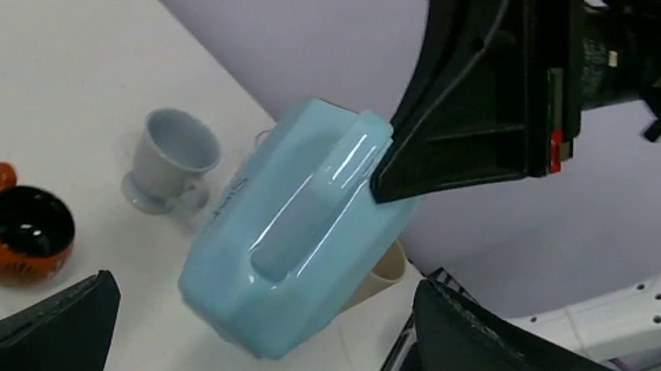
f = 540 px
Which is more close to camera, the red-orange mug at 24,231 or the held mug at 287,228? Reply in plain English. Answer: The held mug is closer.
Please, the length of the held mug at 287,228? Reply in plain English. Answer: Around 116 millimeters long.
